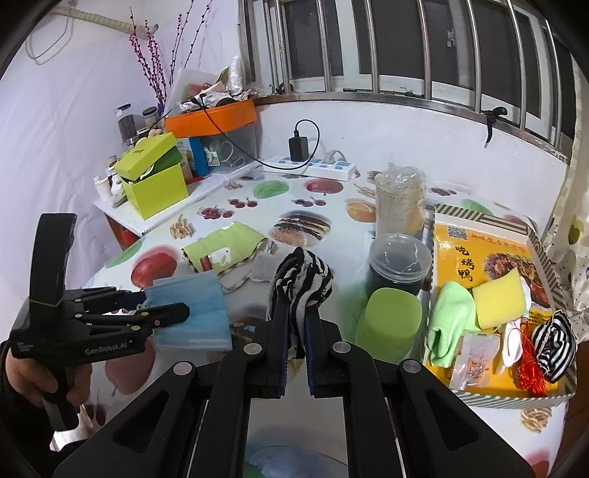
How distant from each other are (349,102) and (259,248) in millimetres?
492

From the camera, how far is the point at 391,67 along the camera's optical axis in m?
0.45

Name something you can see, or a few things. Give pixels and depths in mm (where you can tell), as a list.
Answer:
- yellow sponge (499, 298)
- mask (195, 309): 206 mm
- green cup (388, 324): 156 mm
- green cloth (449, 313): 159 mm
- power strip (313, 167): 553 mm
- dark jar (399, 265): 209 mm

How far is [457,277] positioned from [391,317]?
0.17 m

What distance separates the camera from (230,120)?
0.54 m

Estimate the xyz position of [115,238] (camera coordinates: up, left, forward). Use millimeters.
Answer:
(44, 927, 920)

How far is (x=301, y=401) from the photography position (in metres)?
0.17

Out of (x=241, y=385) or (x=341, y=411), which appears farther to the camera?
(x=341, y=411)

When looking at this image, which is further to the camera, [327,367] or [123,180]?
[123,180]

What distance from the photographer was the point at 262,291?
0.27 meters

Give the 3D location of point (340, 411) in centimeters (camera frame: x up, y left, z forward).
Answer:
(-14.1, -4.1, 15.3)

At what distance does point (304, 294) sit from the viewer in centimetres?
11.3

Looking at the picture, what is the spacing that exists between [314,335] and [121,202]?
0.82m

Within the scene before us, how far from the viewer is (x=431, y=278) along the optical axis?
216 mm

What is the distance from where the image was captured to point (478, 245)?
0.929 feet

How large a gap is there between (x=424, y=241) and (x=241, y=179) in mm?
478

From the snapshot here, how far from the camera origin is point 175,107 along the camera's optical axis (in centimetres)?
53.1

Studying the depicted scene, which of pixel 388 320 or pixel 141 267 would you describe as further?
pixel 141 267
